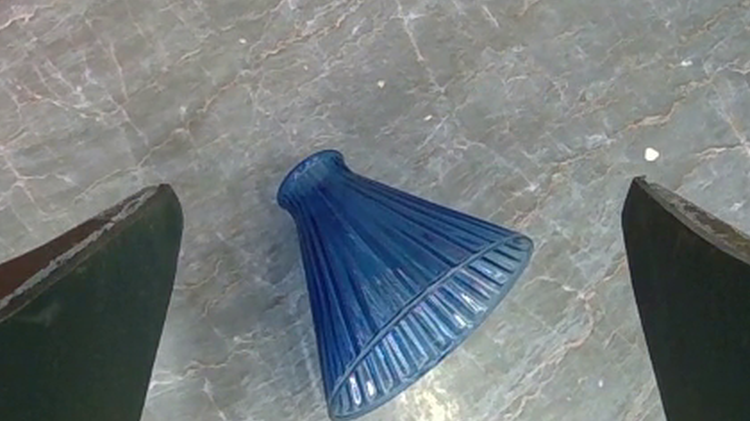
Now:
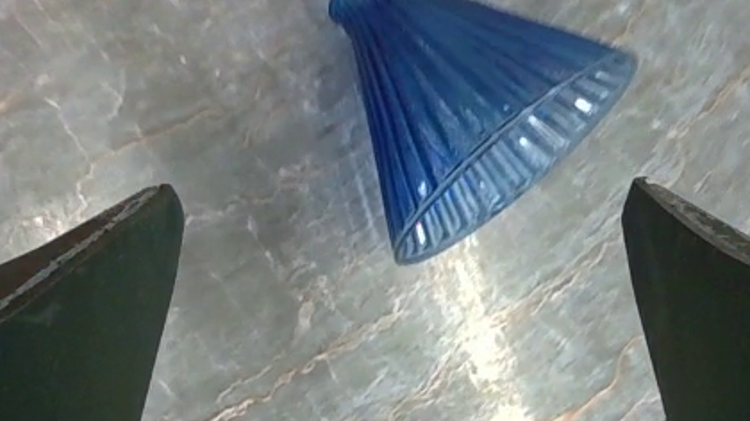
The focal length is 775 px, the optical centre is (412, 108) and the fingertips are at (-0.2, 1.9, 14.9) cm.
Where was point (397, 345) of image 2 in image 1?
out of view
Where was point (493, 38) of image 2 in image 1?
[411, 223]
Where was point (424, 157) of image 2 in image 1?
[352, 326]
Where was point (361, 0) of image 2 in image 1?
[304, 190]
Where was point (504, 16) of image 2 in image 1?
[421, 204]
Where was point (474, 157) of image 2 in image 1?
[400, 319]
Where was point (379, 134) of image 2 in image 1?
[316, 301]
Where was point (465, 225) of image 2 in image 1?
[397, 383]
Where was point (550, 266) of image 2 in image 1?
[475, 420]
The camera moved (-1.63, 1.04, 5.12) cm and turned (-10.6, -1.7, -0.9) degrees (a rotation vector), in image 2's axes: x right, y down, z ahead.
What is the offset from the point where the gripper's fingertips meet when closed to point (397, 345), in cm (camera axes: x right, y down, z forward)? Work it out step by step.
Match in image 1: out of view, so can't triangulate
Estimated depth ≈ 26.7 cm
Right of the camera = (x - centre x) × depth / focal length = (397 - 412) × 26.7 / 775 = -0.5 cm
Down from the camera = (y - centre y) × depth / focal length = (345 - 108) × 26.7 / 775 = 8.2 cm
Offset = (right, down, depth) - fingertips = (-0.5, 8.2, 26.7) - (-0.2, 1.9, 14.9) = (-0.3, 6.3, 11.8) cm
Between the fingers? no
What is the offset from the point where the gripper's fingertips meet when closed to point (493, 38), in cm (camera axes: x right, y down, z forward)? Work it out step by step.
Match in image 1: (411, 223)
Lens distortion: small
With the camera's turn undone = (411, 223) rotated by (10.6, 1.7, 0.9) degrees = (433, 79)
Disparity in x = 433 - 493 = -60 px
Pixels from centre = 433 - 412 = 21 px
Depth = (focal length × move right - pixels from centre × move ahead) / disparity = (775 × (-1.63) - 21 × 5.12) / (-60) = (-1263.25 - 107.52) / (-60) = -1370.77 / (-60) = 22.8 cm
Right of the camera = (x - centre x) × depth / focal length = (493 - 412) × 22.8 / 775 = 2.4 cm
Down from the camera = (y - centre y) × depth / focal length = (38 - 108) × 22.8 / 775 = -2.1 cm
Offset = (right, down, depth) - fingertips = (2.4, -2.1, 22.8) - (-0.2, 1.9, 14.9) = (2.6, -4.0, 7.9) cm
Between the fingers? no
